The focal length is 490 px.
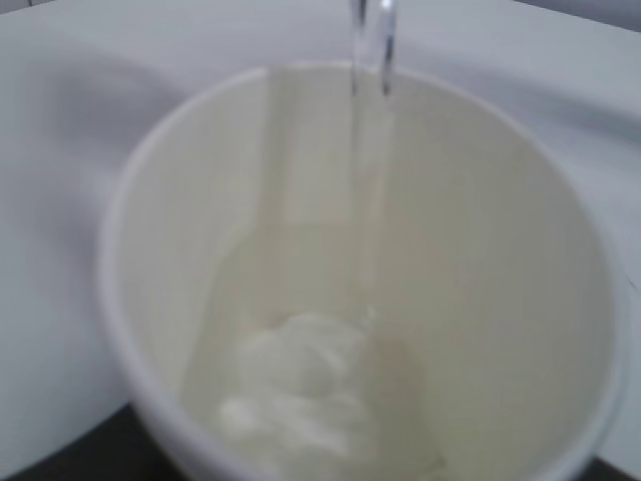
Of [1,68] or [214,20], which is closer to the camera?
[1,68]

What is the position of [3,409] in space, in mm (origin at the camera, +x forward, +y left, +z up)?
(146, 93, -54)

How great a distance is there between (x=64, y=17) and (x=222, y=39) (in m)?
0.129

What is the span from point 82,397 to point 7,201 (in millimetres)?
113

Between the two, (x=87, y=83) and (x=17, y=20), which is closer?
(x=87, y=83)

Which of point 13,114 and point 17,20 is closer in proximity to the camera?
point 13,114

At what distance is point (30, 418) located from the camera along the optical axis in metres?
0.144

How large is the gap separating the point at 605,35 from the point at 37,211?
551 mm

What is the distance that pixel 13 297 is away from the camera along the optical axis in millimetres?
178

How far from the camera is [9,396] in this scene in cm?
14.9

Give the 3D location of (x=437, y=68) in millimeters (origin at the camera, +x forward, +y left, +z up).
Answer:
(395, -93, 124)

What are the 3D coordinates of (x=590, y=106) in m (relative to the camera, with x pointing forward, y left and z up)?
(0.363, -0.197, 0.086)

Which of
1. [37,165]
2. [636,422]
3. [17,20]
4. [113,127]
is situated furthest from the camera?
[17,20]

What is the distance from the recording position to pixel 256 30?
424 mm

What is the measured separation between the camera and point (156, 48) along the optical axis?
14.58 inches

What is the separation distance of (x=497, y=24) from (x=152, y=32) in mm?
337

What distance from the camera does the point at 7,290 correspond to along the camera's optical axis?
18.1 cm

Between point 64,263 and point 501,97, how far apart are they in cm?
30.5

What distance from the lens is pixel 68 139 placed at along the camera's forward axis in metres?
0.263

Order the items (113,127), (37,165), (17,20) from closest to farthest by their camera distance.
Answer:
(37,165)
(113,127)
(17,20)

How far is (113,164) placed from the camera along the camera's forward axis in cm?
24.9

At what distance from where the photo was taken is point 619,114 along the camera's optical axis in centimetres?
35.7

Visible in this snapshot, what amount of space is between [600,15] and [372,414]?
62.2 centimetres
